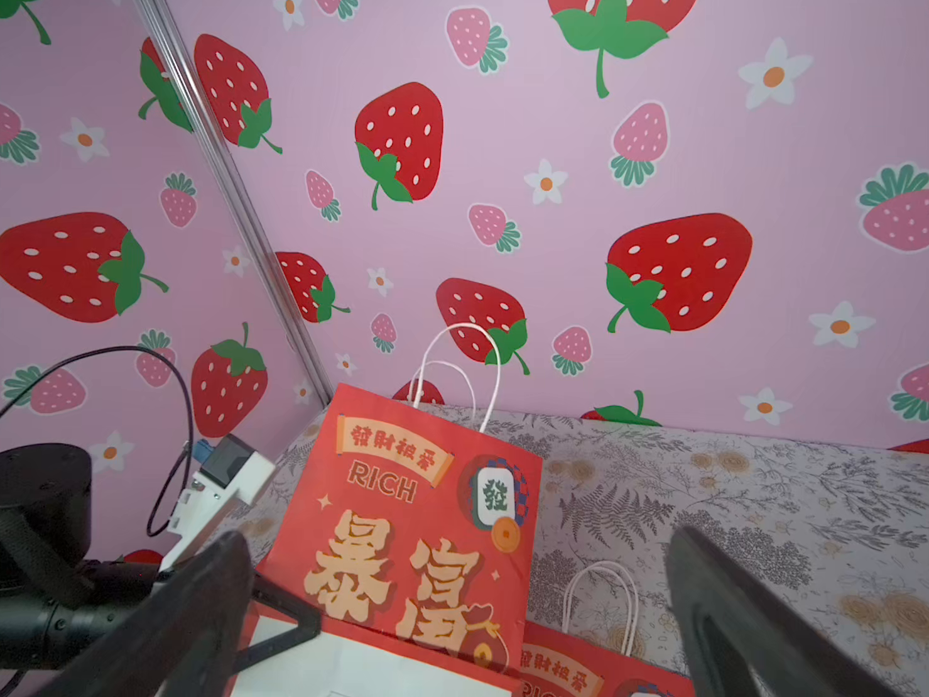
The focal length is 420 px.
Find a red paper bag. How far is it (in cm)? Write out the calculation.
Pixel: (407, 533)
Opposite edges: (299, 483), (528, 572)
Size in the image = sqrt((528 - 299)**2 + (572 - 483)**2) = 246 px
True size ~ 19.9 cm
Depth = focal length * true size / size in the image = 420 * 19.9 / 246 = 34.0 cm
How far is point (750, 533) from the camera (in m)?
0.534
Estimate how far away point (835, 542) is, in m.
0.502
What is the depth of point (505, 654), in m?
0.314
